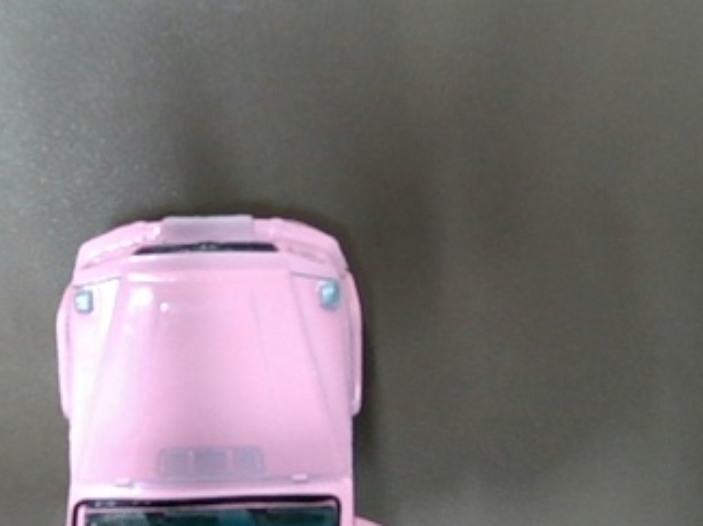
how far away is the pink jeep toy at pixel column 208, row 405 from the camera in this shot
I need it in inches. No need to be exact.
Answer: About 5 in
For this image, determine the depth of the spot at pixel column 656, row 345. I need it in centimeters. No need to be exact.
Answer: About 17 cm
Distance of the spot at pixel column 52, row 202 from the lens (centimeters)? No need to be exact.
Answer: About 15 cm
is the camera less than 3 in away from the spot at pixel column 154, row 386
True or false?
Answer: False
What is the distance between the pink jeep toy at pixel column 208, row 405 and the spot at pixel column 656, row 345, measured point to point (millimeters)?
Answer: About 97 mm
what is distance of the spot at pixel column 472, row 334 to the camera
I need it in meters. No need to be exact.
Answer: About 0.17 m
